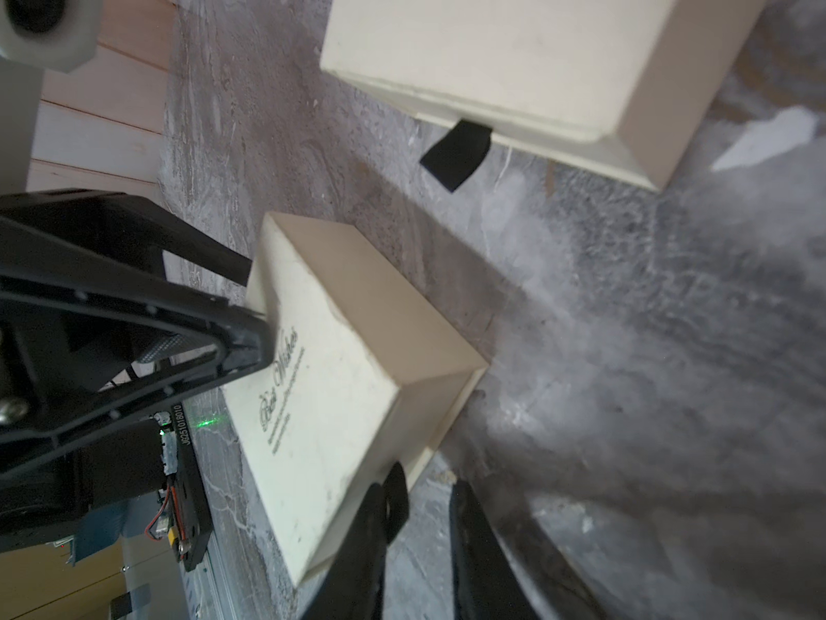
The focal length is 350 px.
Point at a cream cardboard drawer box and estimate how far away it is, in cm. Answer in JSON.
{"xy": [360, 394], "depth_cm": 7.8}
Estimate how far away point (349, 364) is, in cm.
8.1
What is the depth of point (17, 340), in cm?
8.3
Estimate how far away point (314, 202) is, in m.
0.161
